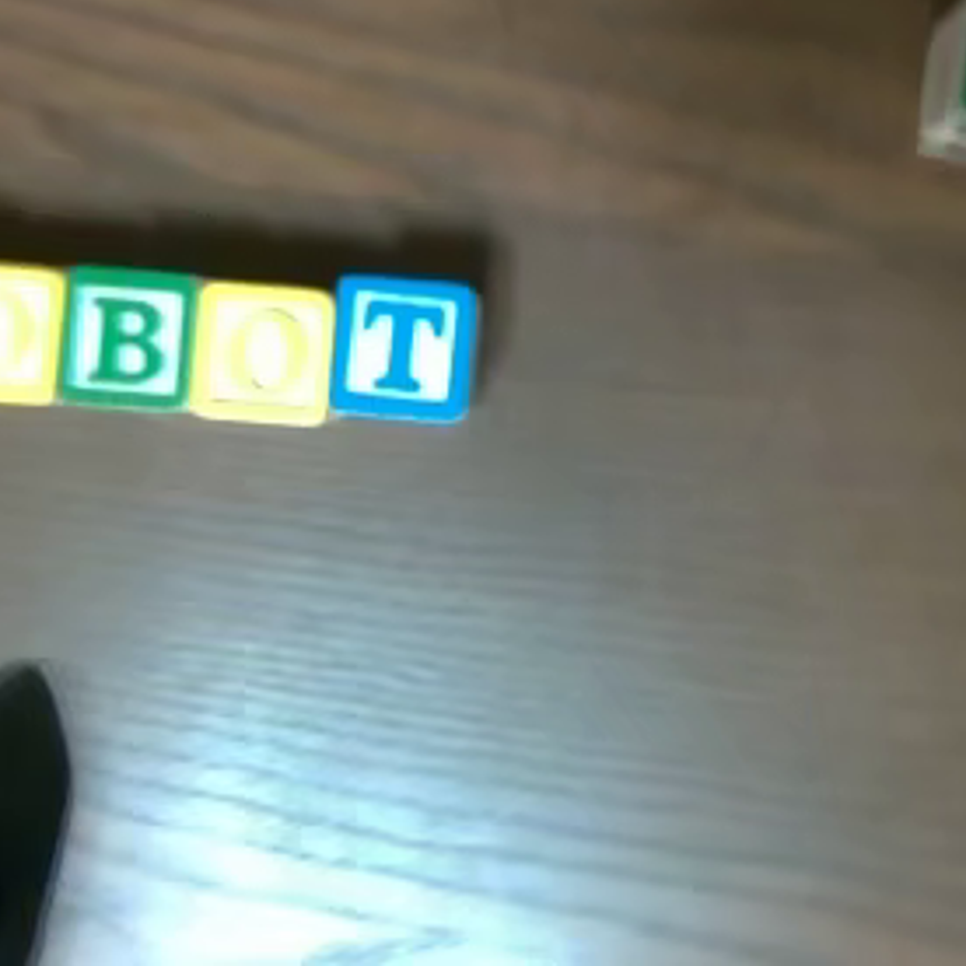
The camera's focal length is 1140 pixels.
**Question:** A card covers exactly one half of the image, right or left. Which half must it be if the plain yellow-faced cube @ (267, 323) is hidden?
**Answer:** left

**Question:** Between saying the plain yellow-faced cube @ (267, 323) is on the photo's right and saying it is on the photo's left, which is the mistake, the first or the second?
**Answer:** the first

